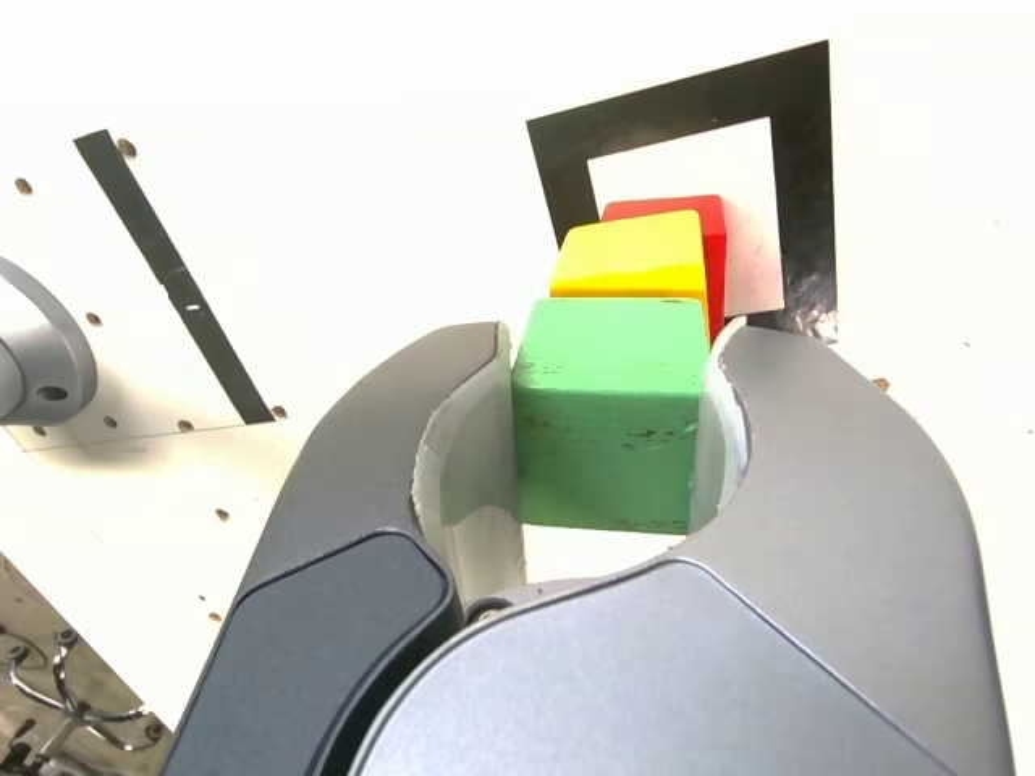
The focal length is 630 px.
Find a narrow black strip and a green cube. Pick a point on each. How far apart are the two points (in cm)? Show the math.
Narrow black strip: pixel (99, 152), depth ~ 26.5 cm
Green cube: pixel (616, 403), depth ~ 10.7 cm
Gap across the image ~ 21.9 cm
Depth gap = 26.5 - 10.7 = 15.8 cm
Straight-line distance = sqrt(gap across the image**2 + depth gap**2) = sqrt(21.9**2 + 15.8**2) = 27.0 cm
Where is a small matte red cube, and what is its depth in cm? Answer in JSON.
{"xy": [713, 222], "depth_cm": 19.9}
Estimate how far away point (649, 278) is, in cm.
15.1
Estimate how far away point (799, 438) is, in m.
0.075
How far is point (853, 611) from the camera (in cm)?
5.6
